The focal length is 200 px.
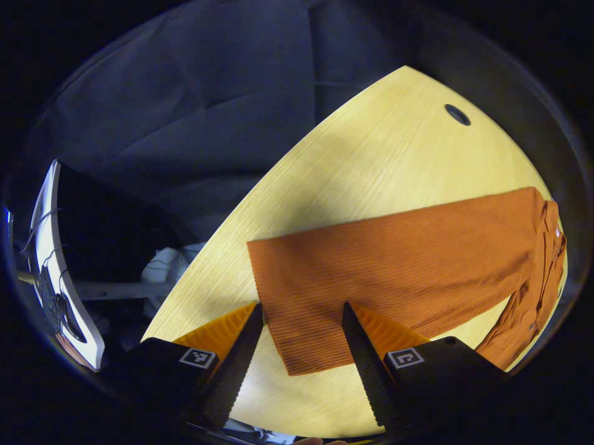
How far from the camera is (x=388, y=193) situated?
0.151 metres

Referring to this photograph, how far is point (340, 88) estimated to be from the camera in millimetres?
382

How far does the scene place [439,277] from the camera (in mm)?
129

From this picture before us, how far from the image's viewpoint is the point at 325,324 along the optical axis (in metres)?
0.124

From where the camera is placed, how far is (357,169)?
15.8cm

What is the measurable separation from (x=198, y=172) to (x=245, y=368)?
62.7 centimetres

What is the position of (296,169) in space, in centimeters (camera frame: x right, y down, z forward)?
(-0.1, -5.0, 15.8)

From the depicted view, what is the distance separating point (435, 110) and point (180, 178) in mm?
700

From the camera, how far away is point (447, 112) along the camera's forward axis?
0.183m

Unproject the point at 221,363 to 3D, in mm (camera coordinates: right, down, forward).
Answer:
(-35, 69, 61)

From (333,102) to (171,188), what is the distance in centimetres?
61.2

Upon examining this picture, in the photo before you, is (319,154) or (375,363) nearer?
(375,363)

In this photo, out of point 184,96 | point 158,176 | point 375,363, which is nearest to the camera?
point 375,363

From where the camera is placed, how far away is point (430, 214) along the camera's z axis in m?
0.142

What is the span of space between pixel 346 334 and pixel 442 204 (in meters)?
0.151

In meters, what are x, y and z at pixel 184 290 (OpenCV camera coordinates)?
(-0.091, 0.061, 0.133)

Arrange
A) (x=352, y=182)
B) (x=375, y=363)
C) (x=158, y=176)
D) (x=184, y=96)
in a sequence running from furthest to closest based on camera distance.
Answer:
(x=158, y=176) → (x=184, y=96) → (x=352, y=182) → (x=375, y=363)

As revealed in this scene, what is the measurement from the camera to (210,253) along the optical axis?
5.52 inches

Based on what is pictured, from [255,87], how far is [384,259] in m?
0.442

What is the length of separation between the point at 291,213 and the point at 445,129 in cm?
23.4

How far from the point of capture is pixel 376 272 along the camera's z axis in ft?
0.433

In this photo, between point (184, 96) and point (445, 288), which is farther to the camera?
point (184, 96)

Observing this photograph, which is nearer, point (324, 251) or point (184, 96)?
point (324, 251)
